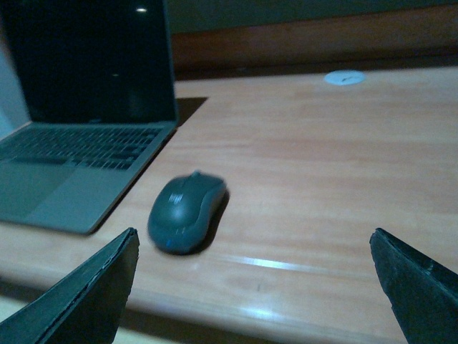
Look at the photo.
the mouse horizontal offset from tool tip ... left 4.6 centimetres
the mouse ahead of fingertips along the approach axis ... 11.2 centimetres
